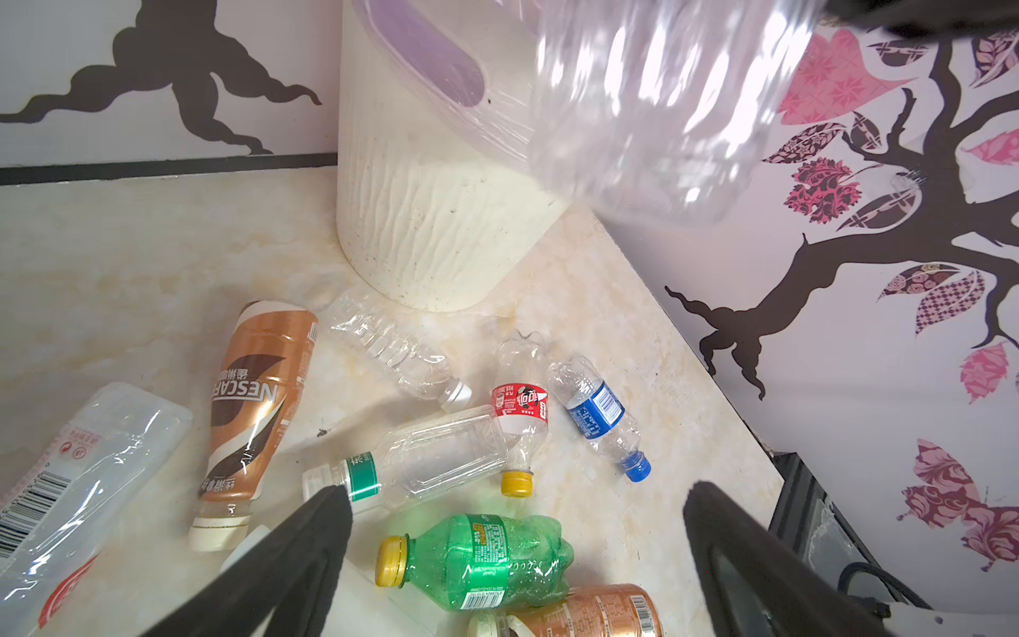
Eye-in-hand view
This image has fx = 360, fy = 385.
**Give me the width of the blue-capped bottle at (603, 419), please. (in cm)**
5.6 cm

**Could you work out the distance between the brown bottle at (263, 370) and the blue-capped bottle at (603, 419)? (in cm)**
33.3 cm

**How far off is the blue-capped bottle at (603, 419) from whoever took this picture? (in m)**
0.410 m

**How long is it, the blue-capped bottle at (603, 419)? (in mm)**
163 mm

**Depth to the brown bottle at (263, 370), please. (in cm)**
26.7 cm

